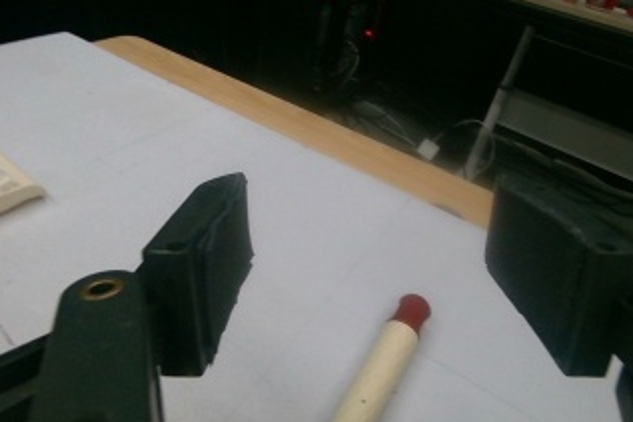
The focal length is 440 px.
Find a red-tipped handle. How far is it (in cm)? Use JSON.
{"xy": [382, 359], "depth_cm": 24.2}
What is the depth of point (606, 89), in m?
1.385
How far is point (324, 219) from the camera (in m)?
0.363
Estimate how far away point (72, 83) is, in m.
0.473
